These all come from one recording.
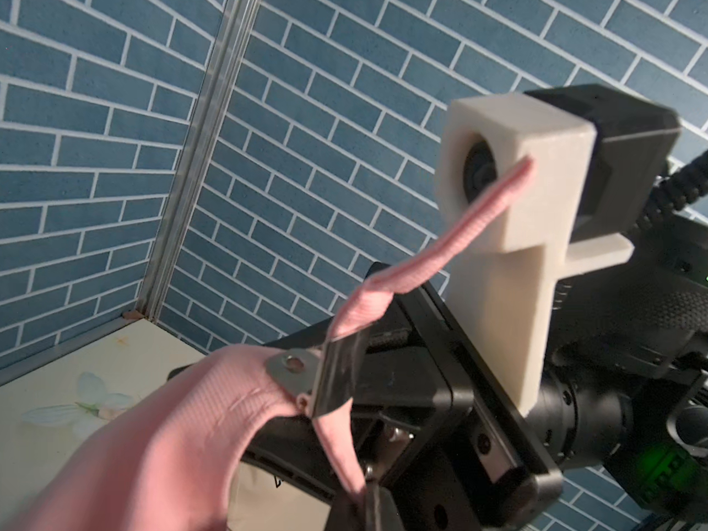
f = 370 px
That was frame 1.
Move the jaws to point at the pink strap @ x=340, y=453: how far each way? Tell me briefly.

The move is 5 mm left and 14 mm up.

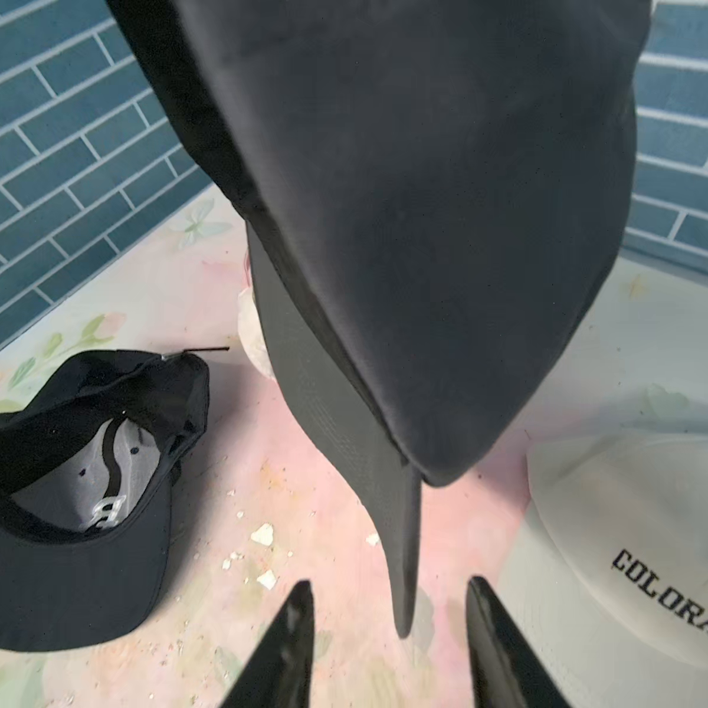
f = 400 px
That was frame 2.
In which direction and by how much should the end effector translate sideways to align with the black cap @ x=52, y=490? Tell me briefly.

Looks like 328 mm left.

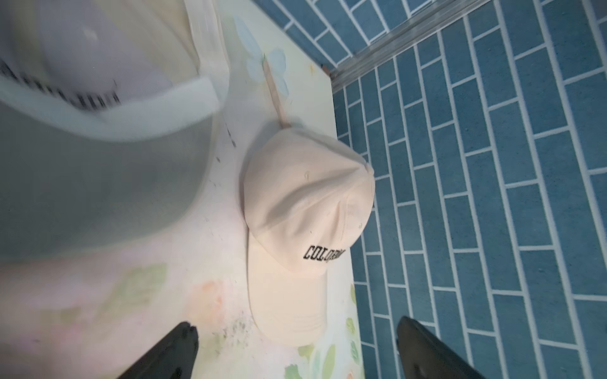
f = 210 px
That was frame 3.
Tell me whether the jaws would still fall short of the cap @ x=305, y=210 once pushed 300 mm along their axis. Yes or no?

no

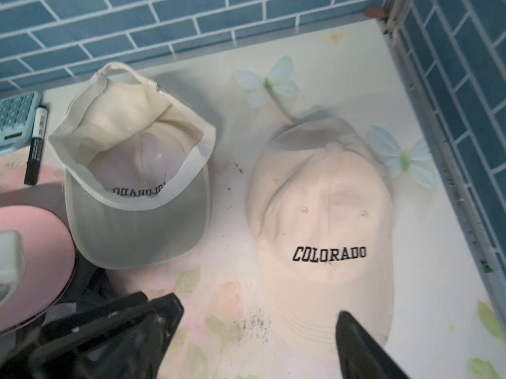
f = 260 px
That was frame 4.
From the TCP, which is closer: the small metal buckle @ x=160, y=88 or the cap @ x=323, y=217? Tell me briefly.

The cap.

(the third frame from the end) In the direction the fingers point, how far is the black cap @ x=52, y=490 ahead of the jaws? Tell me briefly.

Estimated 237 mm.

